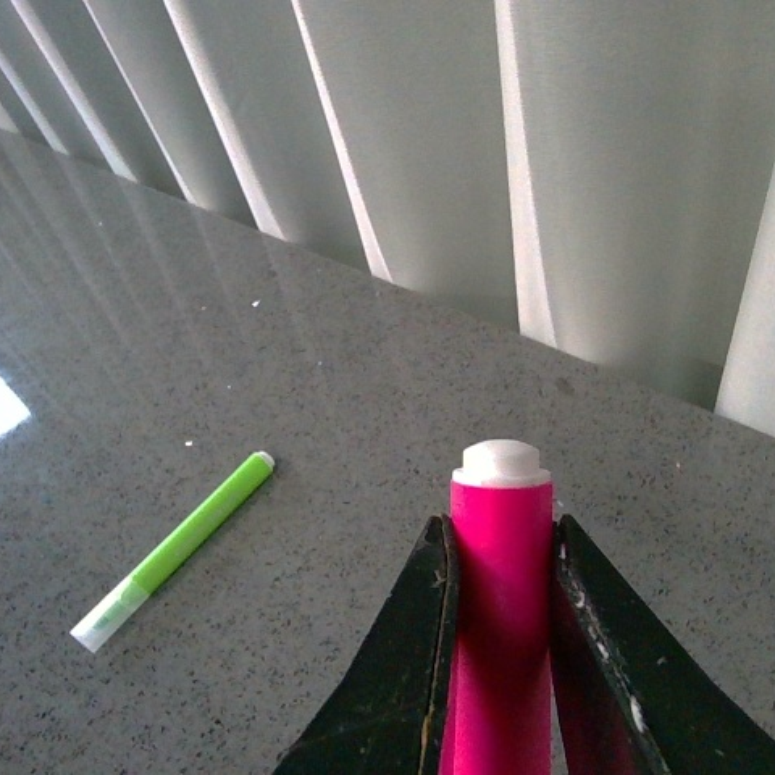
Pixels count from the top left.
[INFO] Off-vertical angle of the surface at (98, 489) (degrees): 90
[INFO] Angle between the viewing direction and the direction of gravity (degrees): 49
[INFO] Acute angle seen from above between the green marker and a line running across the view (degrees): 51
